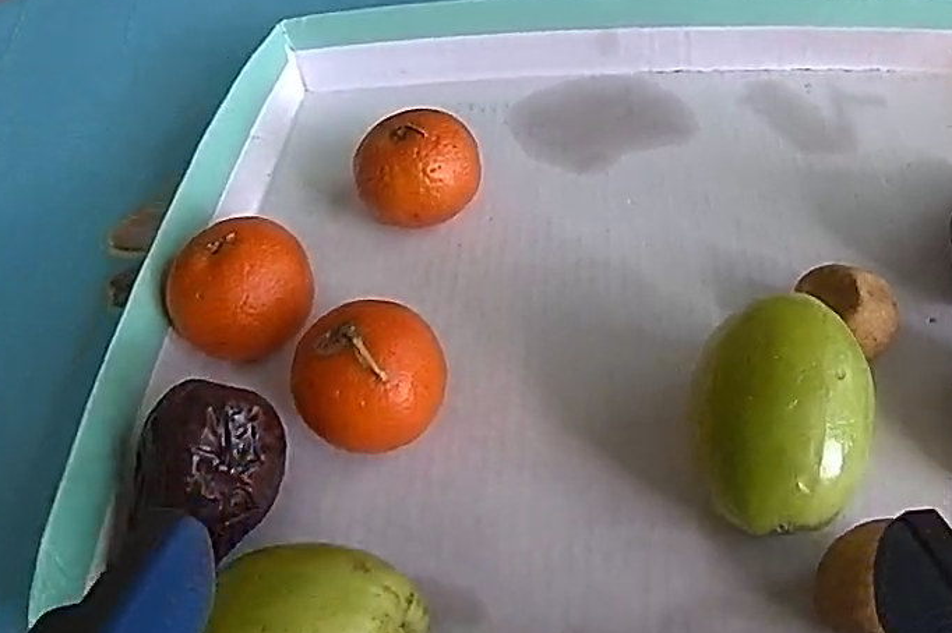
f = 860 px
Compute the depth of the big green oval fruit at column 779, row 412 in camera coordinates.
Seen from the camera, the big green oval fruit at column 779, row 412 lies at a depth of 15.9 cm.
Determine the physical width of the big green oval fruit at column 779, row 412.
To grasp the big green oval fruit at column 779, row 412, the gripper must open about 3.8 cm.
